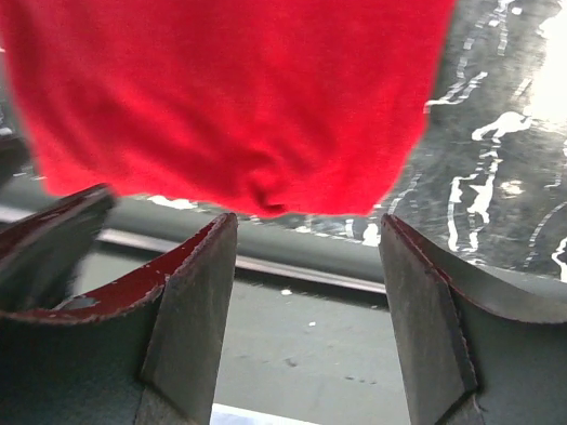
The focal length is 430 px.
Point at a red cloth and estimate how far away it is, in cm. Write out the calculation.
Position in the image: (232, 56)
Endpoints: (7, 61), (436, 61)
Size in pixels = 436 - 7 = 429 px
Physical size ~ 17.1 cm
Depth = focal length * physical size / size in pixels = 430 * 17.1 / 429 = 17.1 cm
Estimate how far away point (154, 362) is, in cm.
7.3
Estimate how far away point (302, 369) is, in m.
0.269
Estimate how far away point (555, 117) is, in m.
0.178
